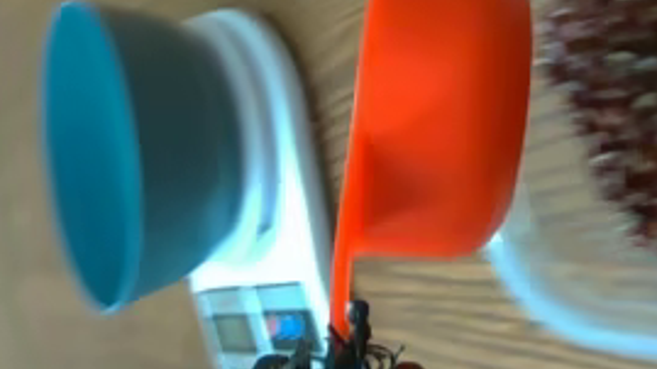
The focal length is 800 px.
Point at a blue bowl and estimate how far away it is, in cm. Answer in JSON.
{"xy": [142, 150], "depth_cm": 35.4}
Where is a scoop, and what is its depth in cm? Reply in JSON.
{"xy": [440, 94], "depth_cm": 13.0}
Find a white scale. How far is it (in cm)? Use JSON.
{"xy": [262, 282], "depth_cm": 43.9}
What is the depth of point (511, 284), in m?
0.209
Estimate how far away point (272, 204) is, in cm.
41.5
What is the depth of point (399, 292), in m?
0.373
